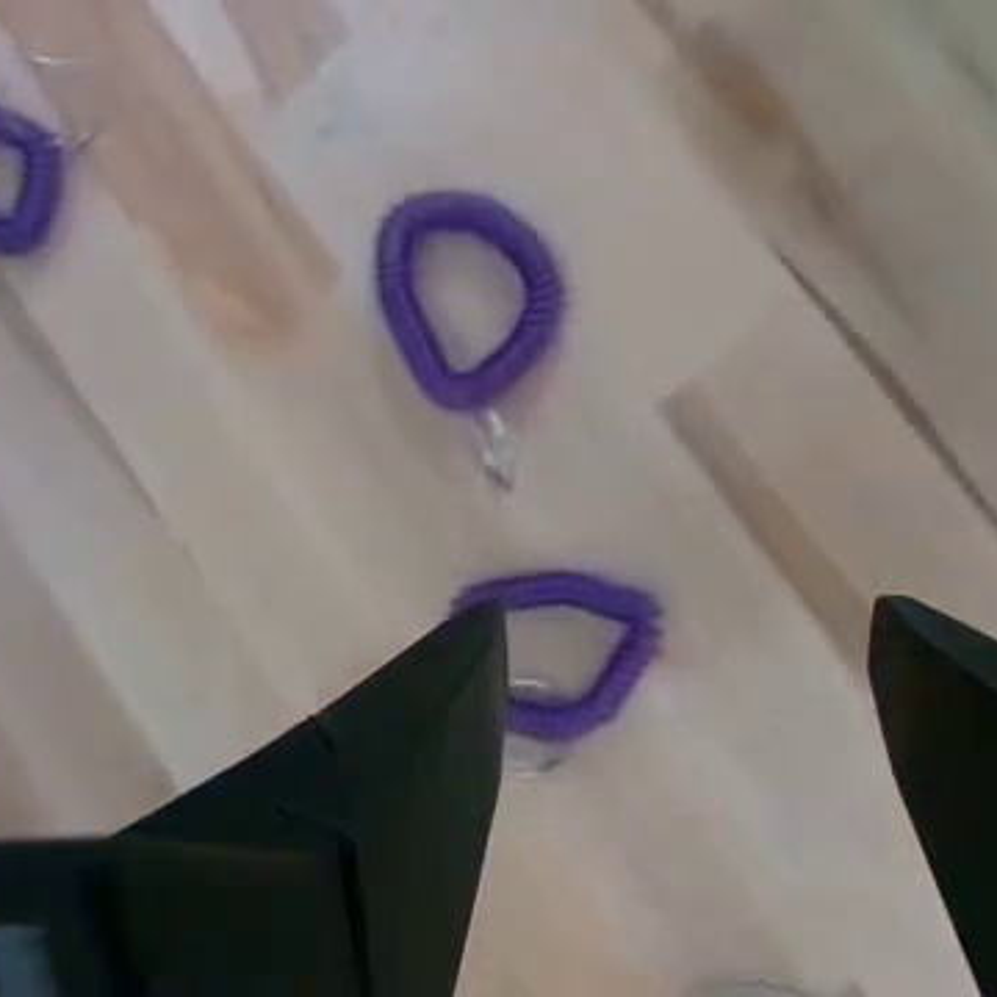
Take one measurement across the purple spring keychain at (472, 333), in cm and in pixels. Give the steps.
Actual span ≈ 4.4 cm
Edges: (410, 371), (559, 281)
Span in pixels = √((559 − 410)² + (371 − 281)²) = 174 px
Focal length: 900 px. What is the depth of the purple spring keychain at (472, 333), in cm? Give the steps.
Distance from the camera = focal length × actual span / span in pixels = 900 × 4.4 / 174 = 22.8 cm
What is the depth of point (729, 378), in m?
0.210
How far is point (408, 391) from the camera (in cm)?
23.3
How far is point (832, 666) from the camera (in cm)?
20.7
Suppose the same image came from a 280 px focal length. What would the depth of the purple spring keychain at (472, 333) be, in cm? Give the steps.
Distance from the camera = focal length × actual span / span in pixels = 280 × 4.4 / 174 = 7.1 cm
